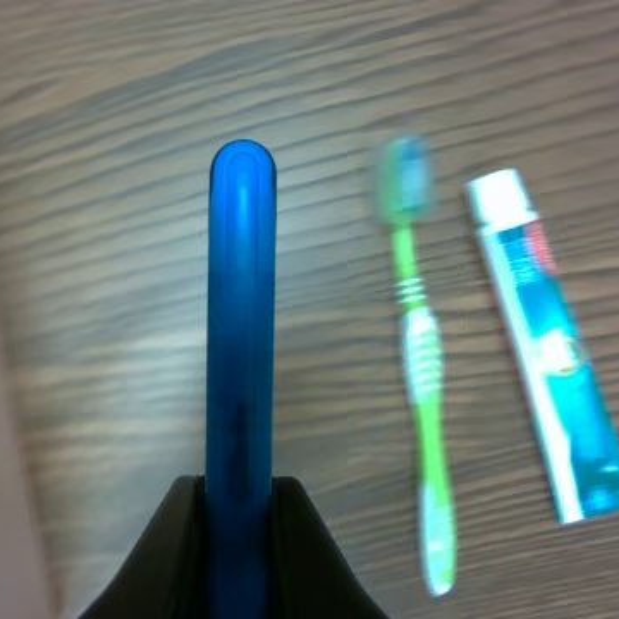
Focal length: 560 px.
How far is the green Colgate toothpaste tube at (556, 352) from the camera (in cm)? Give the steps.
Real span: about 14.5 cm
Edge pixels: (505, 171), (602, 513)
Span in pixels = sqrt((602 - 505)^2 + (513 - 171)^2) = 355 px
Depth = focal length * real span / span in pixels = 560 * 14.5 / 355 = 22.9 cm
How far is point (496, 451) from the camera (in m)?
0.233
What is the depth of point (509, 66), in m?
0.238
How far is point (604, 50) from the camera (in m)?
0.237
